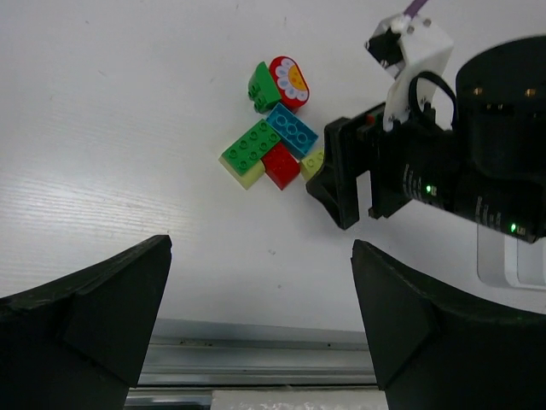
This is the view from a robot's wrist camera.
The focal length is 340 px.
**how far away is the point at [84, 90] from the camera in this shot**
343 millimetres

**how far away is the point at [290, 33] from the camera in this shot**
430 millimetres

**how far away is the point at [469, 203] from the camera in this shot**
219 millimetres

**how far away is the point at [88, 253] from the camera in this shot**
328 millimetres

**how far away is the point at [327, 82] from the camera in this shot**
439 millimetres

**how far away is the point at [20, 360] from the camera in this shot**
63 millimetres

